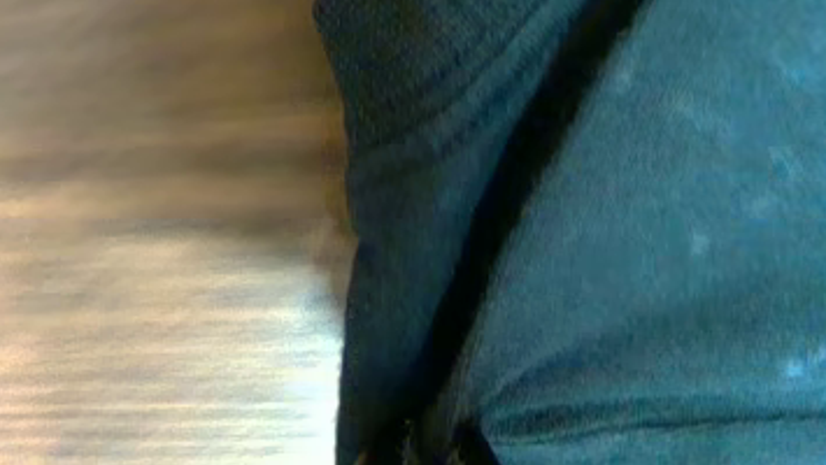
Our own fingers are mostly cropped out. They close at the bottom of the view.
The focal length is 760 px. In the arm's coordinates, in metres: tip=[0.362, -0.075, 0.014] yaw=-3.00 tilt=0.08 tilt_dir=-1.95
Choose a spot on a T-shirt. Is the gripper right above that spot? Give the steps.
T-shirt: at (750, 15)
Spot straight below the gripper: (424, 379)
Error right in the picture ≈ 0.044 m
Error up in the picture ≈ 0.051 m
Picture right, in the arm's axes = (cos(yaw), sin(yaw)) = (cos(-3.00), sin(-3.00)) = (-0.990, -0.141)
Picture up, in the arm's axes = (-sin(yaw), cos(yaw)) = (0.141, -0.990)
Move = error right × picture right + error up × picture up = 0.044 × (-0.990, -0.141) + 0.051 × (0.141, -0.990) = (-0.036, -0.057) m
Target = tip + move = (0.362, -0.075) + (-0.036, -0.057) = (0.326, -0.132) m
Length of the move = √((-0.036)² + (-0.057)²) = 0.067 m
Lined up (within 0.02 m)? 0.067 ≥ 0.02, so no
